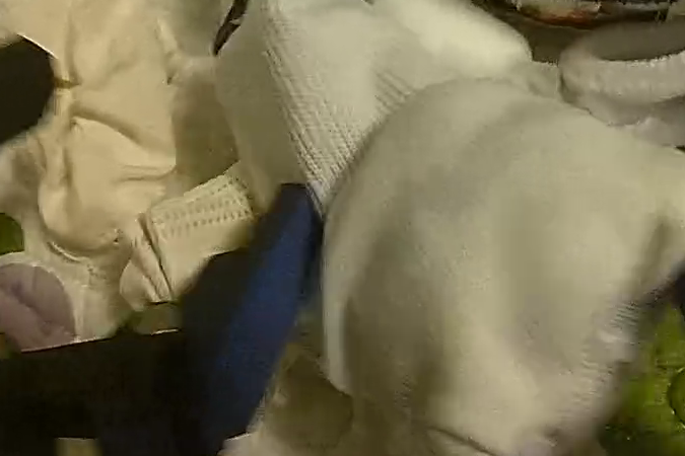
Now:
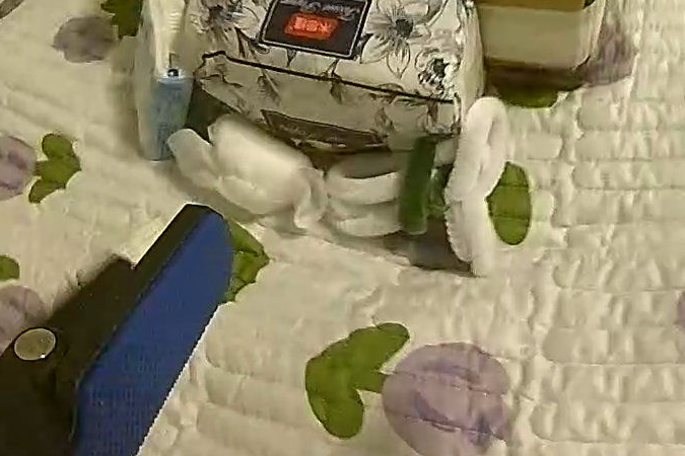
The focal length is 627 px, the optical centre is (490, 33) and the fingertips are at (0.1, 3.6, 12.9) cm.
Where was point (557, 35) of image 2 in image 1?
out of view
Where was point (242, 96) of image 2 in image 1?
out of view
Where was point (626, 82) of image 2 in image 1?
out of view
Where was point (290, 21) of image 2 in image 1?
out of view
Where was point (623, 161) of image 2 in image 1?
out of view
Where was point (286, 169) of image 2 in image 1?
[495, 51]
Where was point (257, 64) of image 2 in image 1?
out of view
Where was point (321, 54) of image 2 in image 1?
out of view
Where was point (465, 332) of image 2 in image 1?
out of view
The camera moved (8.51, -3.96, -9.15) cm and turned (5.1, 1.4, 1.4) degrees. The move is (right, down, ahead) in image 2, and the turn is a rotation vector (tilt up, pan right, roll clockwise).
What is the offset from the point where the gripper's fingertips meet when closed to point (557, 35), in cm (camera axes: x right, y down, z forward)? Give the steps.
In image 1: out of view, so can't triangulate
Depth by eye ~ 25.8 cm
Right of the camera = (x - centre x) * depth / focal length = (557 - 490) * 25.8 / 627 = 2.8 cm
Down from the camera = (y - centre y) * depth / focal length = (35 - 33) * 25.8 / 627 = 0.1 cm
From the fingertips = (right, down, depth) - fingertips = (2.8, 0.1, 25.8) - (0.1, 3.6, 12.9) = (2.7, -3.5, 12.9) cm
Between the fingers? no
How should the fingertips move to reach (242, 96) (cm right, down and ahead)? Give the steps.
In image 1: out of view, so can't triangulate
Depth by eye ~ 23.6 cm
Right of the camera ~ -10.0 cm
Down from the camera ~ 2.5 cm
From the fingertips = (right, down, depth) - fingertips = (-10.0, 2.5, 23.6) - (0.1, 3.6, 12.9) = (-10.1, -1.1, 10.7) cm
Between the fingers? no
